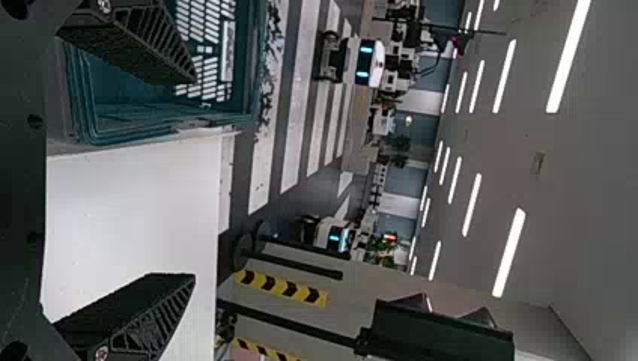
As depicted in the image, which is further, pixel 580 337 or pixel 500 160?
pixel 500 160

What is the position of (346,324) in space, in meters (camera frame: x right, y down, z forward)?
(0.220, 1.157, 2.587)

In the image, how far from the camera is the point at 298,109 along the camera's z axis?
3.536 meters

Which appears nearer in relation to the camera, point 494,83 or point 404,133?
point 494,83

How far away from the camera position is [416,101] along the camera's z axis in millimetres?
13540

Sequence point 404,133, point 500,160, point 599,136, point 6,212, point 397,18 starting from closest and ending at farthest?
point 6,212, point 599,136, point 500,160, point 397,18, point 404,133

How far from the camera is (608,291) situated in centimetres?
225.0

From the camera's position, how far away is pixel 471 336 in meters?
1.687

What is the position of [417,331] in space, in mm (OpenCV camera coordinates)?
(526, 819, 1738)

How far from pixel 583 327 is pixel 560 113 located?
2.143 meters

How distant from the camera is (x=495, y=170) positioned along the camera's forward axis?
207.32 inches

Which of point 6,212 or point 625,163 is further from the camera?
point 625,163

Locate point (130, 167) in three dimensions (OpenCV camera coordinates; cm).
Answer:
(-29.2, -1.7, 50.1)

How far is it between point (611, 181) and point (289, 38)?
2818 mm

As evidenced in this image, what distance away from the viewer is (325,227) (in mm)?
4397

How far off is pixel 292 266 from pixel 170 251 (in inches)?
79.94

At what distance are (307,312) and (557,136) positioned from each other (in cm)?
311.0

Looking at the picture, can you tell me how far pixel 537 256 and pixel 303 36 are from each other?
3264 millimetres

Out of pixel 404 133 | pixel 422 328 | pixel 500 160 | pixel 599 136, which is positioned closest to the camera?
pixel 422 328

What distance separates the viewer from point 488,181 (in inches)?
217.64

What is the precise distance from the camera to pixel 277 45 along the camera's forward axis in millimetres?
2690

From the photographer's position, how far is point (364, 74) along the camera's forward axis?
3788 mm

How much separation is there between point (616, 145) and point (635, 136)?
188mm
